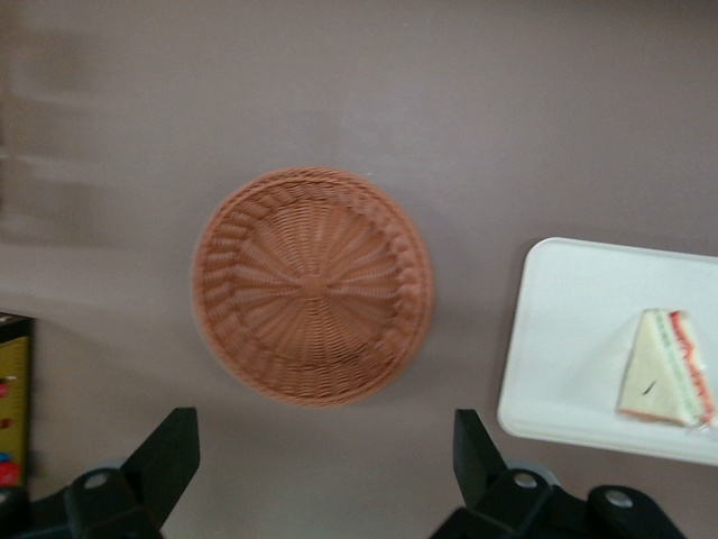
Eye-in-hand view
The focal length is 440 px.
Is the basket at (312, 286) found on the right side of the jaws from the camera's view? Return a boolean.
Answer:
False
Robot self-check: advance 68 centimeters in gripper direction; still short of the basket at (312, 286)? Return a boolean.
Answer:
False
